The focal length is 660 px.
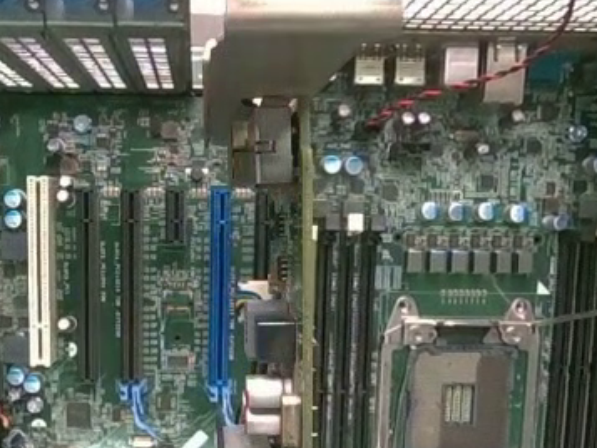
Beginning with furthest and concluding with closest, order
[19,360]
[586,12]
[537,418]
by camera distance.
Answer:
[537,418] → [19,360] → [586,12]

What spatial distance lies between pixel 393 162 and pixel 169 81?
110mm

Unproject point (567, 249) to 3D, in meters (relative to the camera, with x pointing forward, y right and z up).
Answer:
(0.324, 0.124, -0.013)

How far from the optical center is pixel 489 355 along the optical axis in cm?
32.3

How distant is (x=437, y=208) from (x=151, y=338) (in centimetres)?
14.5

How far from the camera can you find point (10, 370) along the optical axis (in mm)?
287

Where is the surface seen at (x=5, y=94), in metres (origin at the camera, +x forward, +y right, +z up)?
(0.291, -0.133, 0.059)

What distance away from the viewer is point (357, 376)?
314mm

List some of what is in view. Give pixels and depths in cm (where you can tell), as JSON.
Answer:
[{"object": "gpu", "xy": [301, 305]}, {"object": "motherboard", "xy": [132, 269], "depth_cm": 29.8}, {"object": "CPU socket", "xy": [457, 405], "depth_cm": 32.1}]

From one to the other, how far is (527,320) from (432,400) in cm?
5.9

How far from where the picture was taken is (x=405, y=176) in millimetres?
318

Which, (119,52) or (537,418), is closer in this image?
(119,52)

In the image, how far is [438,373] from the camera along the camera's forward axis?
320mm

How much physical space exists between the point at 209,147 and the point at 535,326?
0.17m

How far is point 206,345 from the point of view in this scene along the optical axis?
12.00 inches

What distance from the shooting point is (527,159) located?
0.33 metres

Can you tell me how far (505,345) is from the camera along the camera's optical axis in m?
0.32
